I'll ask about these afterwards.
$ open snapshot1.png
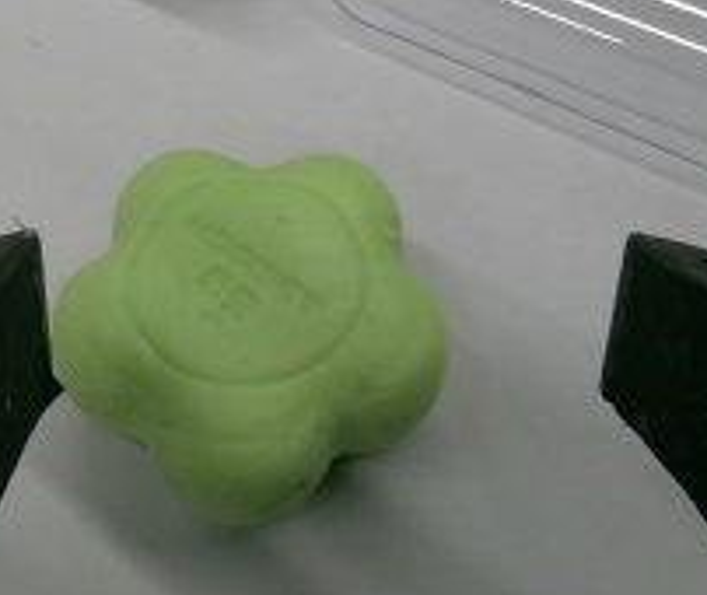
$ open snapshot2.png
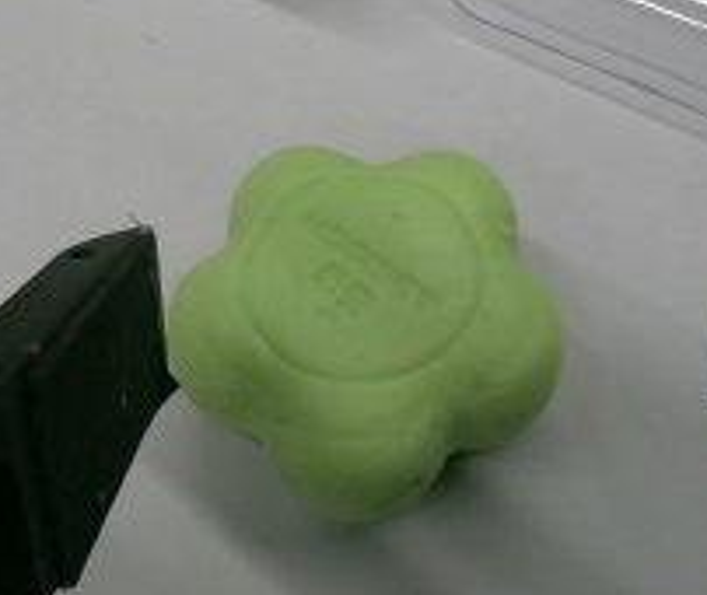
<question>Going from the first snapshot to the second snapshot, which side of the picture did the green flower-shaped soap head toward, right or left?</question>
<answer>right</answer>
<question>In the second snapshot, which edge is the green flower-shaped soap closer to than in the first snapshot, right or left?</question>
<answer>right</answer>
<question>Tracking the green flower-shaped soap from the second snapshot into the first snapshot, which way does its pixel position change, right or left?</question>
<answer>left</answer>
